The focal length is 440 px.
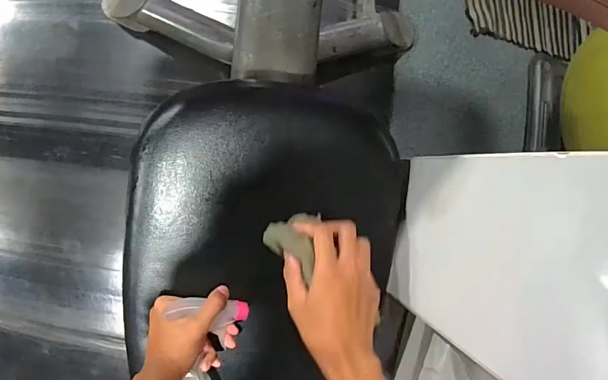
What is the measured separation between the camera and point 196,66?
2.746ft

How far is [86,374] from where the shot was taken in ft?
3.07

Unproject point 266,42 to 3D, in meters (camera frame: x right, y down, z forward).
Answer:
(-0.039, -0.168, 0.477)

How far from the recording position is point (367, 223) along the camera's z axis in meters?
0.50

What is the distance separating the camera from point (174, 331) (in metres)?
0.41

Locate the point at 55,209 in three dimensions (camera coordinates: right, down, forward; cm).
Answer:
(-56.6, 3.8, 88.4)

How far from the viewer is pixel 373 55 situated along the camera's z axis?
92.3cm

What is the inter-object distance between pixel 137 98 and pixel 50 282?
48.0cm

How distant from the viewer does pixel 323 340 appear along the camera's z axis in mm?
385

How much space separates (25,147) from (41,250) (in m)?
0.25

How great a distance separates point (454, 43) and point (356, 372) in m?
0.92

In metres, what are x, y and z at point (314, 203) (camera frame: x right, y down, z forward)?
(0.012, 0.014, 0.482)

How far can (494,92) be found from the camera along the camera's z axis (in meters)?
1.06

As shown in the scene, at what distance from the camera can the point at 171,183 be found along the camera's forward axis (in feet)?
1.43

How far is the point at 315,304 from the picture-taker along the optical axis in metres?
0.40
